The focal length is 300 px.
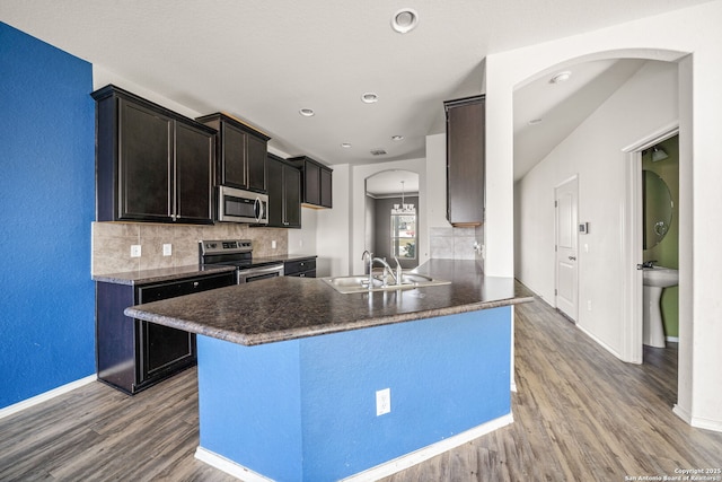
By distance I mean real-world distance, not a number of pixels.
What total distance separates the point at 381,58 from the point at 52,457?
323 centimetres

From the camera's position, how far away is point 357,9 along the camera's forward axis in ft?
5.99

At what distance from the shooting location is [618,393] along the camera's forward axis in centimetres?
225

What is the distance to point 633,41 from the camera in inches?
76.5

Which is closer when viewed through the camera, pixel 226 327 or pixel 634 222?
pixel 226 327

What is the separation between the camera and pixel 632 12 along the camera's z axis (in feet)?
6.13

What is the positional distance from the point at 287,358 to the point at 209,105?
3.00m

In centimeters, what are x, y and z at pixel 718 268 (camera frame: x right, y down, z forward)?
(212, 16, 180)

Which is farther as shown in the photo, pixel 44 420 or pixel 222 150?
pixel 222 150

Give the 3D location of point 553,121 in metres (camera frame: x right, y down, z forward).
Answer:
(2.23, -1.39, 3.52)

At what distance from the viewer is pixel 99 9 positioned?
1836 millimetres

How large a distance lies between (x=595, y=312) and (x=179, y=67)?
4.73 metres

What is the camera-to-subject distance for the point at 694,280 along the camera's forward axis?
72.0 inches

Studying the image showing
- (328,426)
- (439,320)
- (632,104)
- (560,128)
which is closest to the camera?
(328,426)

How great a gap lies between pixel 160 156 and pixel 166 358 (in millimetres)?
1662

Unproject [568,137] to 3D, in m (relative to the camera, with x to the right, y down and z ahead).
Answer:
(2.80, -1.40, 4.10)

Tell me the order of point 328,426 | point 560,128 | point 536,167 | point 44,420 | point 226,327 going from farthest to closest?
1. point 536,167
2. point 560,128
3. point 44,420
4. point 328,426
5. point 226,327

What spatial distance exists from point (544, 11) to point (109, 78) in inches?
129

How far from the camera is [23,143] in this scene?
2.05 meters

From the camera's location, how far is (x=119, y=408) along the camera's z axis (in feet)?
6.81

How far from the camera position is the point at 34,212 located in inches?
82.7

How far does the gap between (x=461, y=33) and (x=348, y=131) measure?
2134 mm

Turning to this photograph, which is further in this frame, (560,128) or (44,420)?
(560,128)
